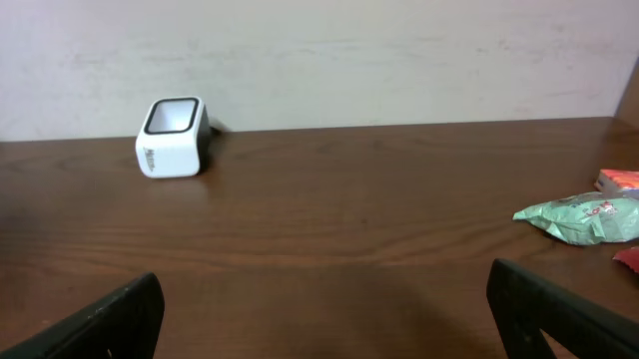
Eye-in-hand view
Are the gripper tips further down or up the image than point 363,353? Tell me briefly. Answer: In the image, the gripper tips appear further up.
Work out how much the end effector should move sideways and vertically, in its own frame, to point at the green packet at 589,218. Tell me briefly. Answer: Move the gripper 25.9 cm right and 9.1 cm down.
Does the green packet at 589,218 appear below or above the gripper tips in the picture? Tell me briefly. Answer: The green packet at 589,218 appears above the gripper tips in the picture.
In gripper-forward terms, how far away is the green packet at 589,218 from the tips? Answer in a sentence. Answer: The green packet at 589,218 lies ahead of the gripper tips, along the gripper axis, by 19.3 cm.
